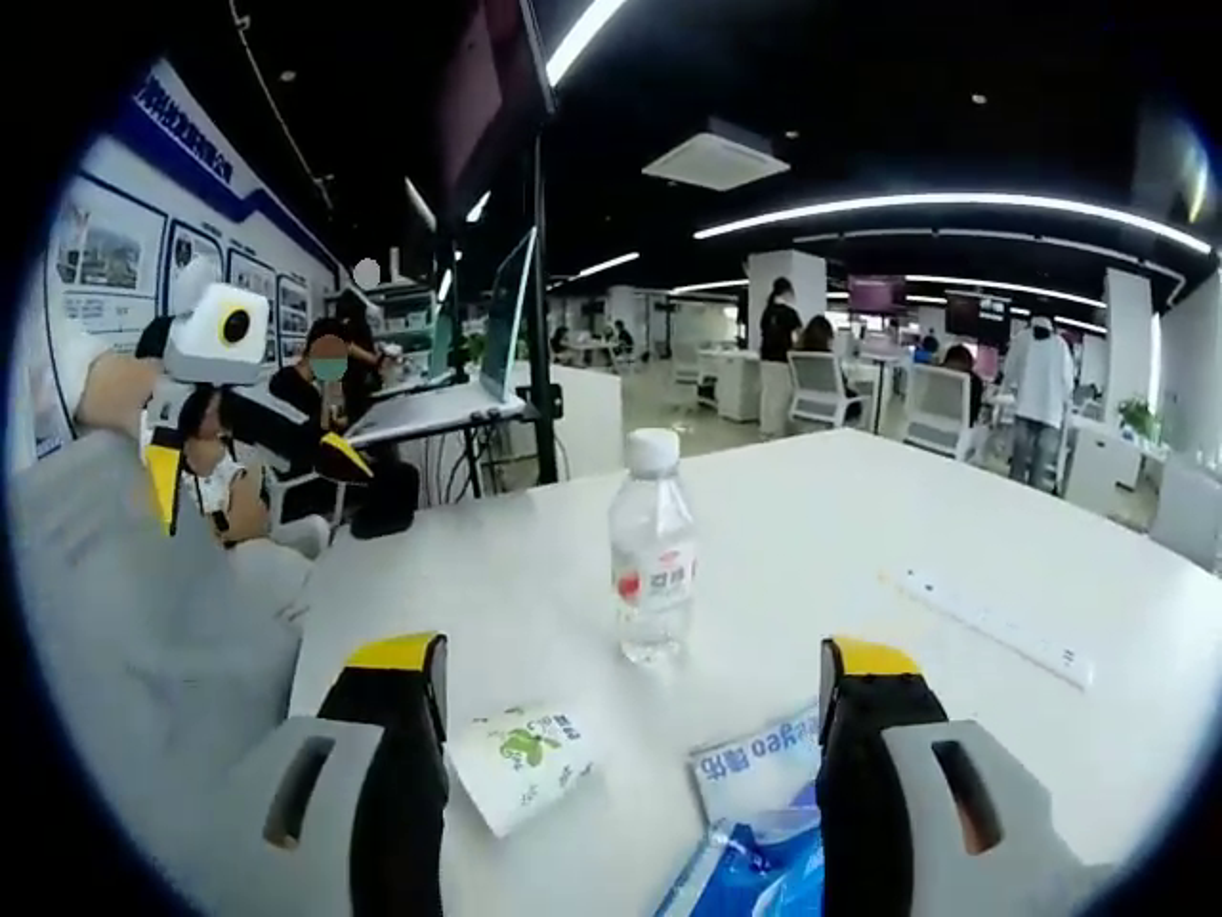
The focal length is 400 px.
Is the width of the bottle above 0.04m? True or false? True.
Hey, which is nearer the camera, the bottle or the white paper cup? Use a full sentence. Between the bottle and the white paper cup, the lens is nearest to the white paper cup.
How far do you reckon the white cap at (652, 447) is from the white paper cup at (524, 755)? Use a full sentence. Between the white cap at (652, 447) and the white paper cup at (524, 755), the distance is 0.187m.
